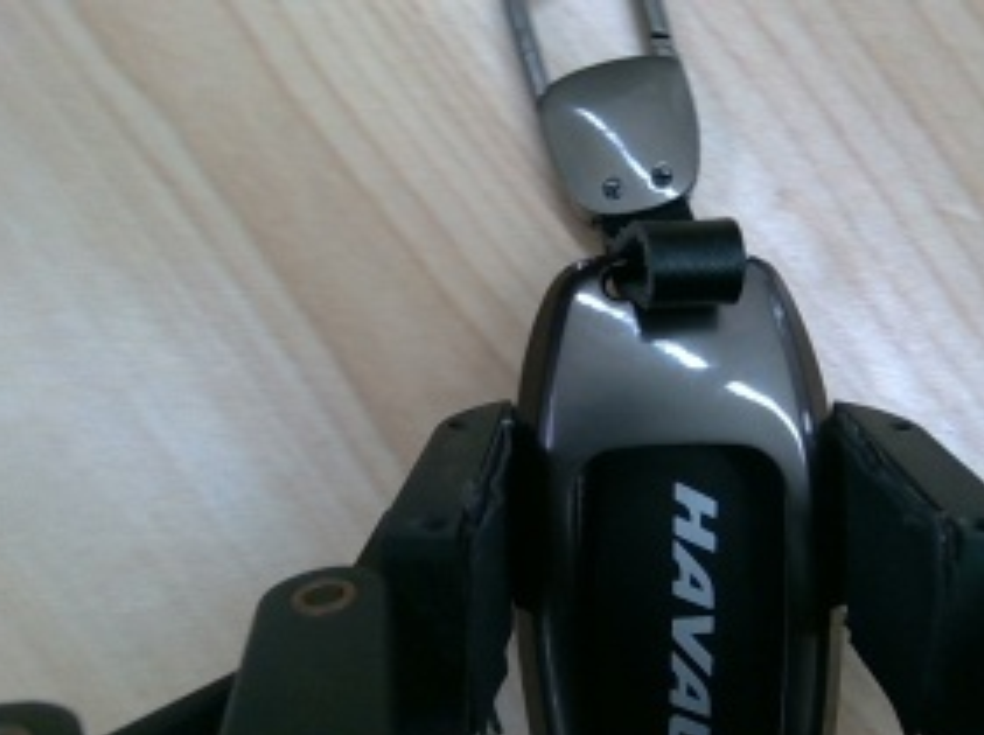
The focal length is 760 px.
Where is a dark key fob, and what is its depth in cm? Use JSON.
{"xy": [674, 586], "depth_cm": 8.4}
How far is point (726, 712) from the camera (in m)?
0.084
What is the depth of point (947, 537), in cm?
6.7
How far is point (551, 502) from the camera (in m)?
0.080
